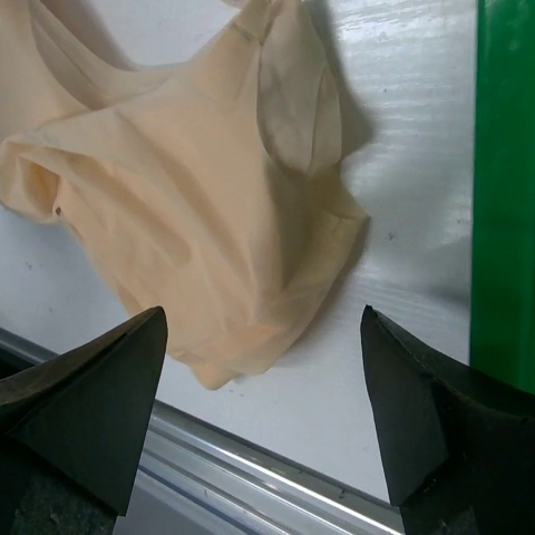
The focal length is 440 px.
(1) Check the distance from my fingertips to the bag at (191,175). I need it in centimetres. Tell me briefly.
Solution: It's 6.4 cm.
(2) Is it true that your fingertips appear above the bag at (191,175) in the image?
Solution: No.
